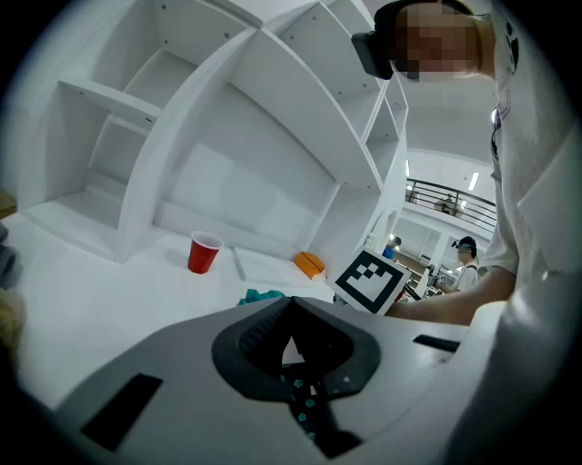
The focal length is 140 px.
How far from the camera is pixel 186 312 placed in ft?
0.572

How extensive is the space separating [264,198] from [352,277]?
18.64 inches

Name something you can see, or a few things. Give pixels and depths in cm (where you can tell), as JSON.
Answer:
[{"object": "umbrella", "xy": [261, 296]}, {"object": "red cup", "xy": [204, 251], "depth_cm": 26.0}]

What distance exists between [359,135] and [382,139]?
40.2 cm

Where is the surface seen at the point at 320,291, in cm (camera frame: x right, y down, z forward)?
(12.0, 24.2, 52.2)

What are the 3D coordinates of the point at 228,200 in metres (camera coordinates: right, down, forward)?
(-0.221, -0.111, 0.459)

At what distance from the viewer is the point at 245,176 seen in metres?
0.464

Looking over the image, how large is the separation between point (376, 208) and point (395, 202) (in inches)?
50.84

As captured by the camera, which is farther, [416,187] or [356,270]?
[416,187]

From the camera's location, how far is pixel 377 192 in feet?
1.908

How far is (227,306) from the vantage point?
0.792ft

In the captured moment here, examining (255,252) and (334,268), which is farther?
(334,268)

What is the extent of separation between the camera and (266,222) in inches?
22.78

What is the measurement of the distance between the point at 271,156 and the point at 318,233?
47.0 cm

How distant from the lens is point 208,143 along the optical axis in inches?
13.99

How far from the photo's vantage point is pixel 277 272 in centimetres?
48.1

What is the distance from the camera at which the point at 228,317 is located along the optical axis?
6.9 cm

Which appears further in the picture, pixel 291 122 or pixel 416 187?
pixel 416 187
